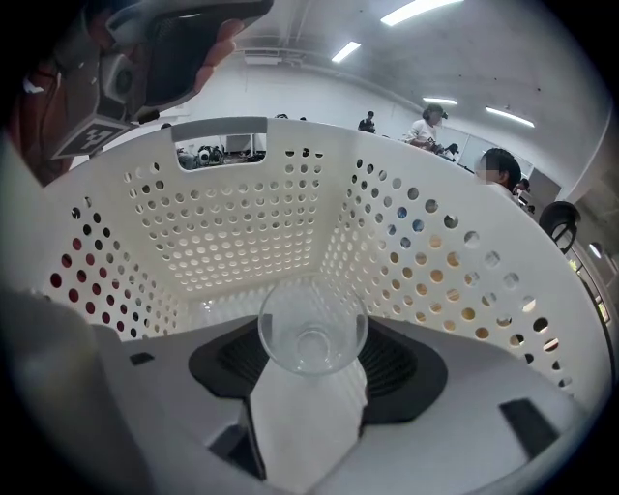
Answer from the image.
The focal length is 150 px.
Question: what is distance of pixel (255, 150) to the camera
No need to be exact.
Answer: 390 cm

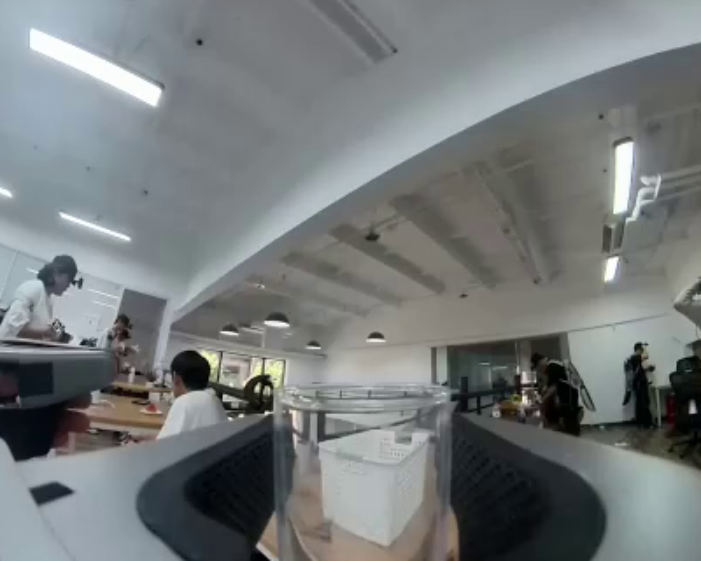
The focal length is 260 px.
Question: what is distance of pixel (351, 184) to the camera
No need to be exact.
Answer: 148 cm

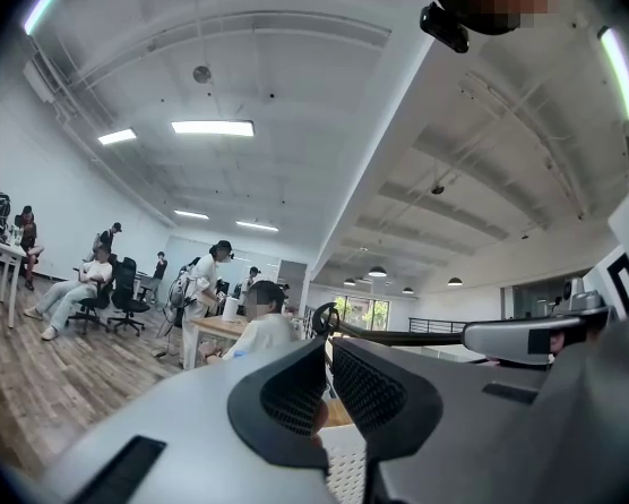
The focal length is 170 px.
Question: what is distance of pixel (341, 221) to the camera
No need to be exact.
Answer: 205 cm

